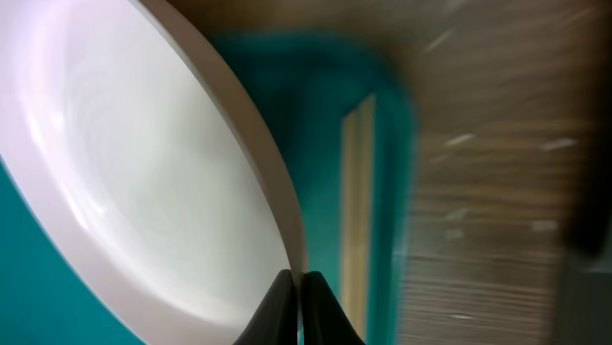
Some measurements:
> How far is the plate near (134, 162) away from the spot at pixel (9, 319) in centimeters? Leave out the unit.
27.3
> What's the camera's distance to the spot at pixel (482, 248) in centimeters? Leave out the unit.
17.1
> If I'm looking through this camera, how far away is the plate near (134, 162) in centimeters? Leave out the unit.
12.3
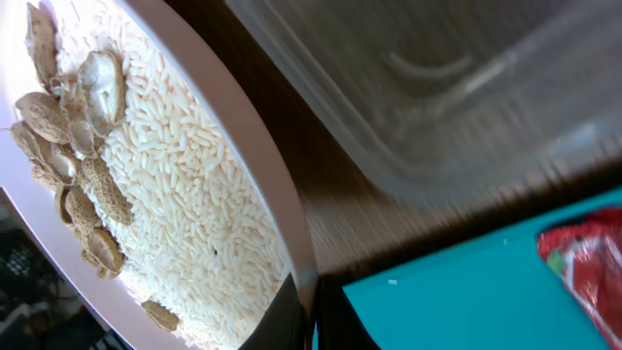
> How far is the spot at pixel (442, 261) away from the spot at pixel (589, 35) in centimeters? Leave out the unit.
13.3
> What's the camera's distance to the spot at pixel (414, 243) in centimeters? Leave out the unit.
19.8
> If I'm looking through this camera, how far away is the spot at pixel (386, 113) in centimeters? Leave out the unit.
17.9
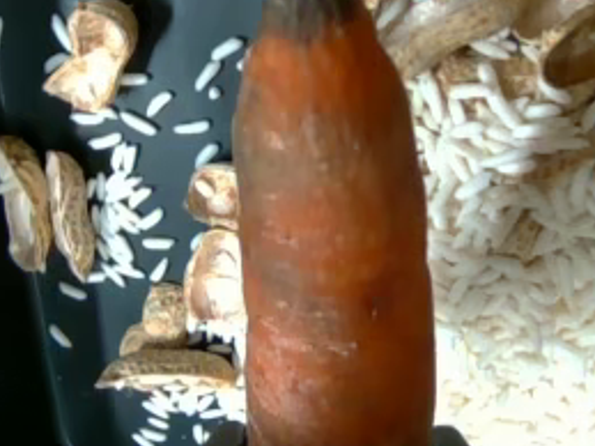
> How far is the orange-brown sausage stick near (331, 219) away from the spot at pixel (56, 24) in centimeters? Leave out the unit.
8.6
> What's the camera's distance to the orange-brown sausage stick near (331, 219) in centimeters? Leave out the unit.
6.6
> If I'm looking through this camera, how far away is the spot at pixel (545, 139) in centimeters? Leave out the unit.
11.1
